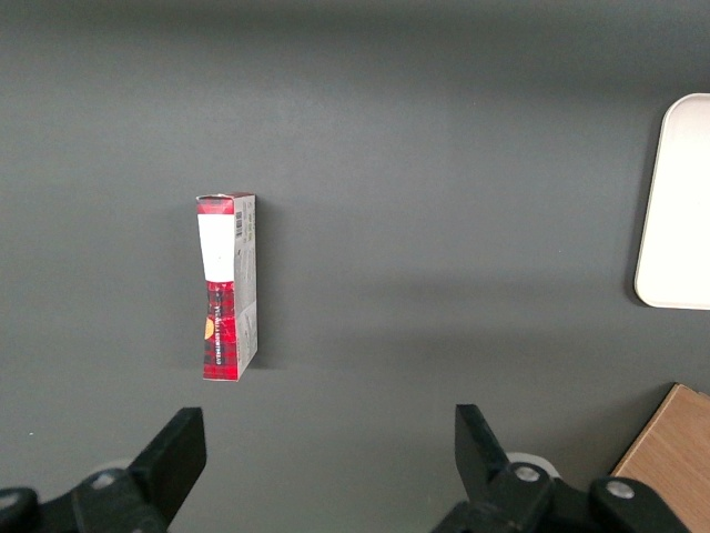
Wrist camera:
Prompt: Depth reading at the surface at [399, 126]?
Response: 50.8cm

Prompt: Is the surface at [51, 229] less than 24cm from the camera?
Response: no

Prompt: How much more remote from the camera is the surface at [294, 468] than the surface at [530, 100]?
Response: 8.9cm

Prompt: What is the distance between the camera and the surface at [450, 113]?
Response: 50.6cm

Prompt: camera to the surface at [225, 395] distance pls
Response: 57.3cm

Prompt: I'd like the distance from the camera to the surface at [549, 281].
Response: 54.6cm

